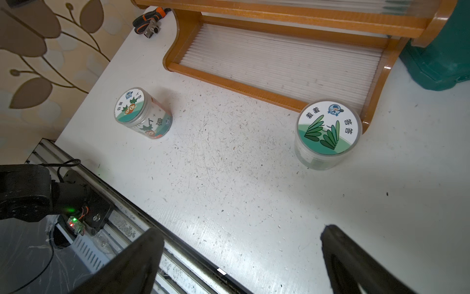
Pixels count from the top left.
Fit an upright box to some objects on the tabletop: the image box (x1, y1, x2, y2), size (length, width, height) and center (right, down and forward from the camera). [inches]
round plastic jar: [294, 99, 362, 170]; [3.3, 3.0, 3.4]; [5.4, -0.4, 10.4] in

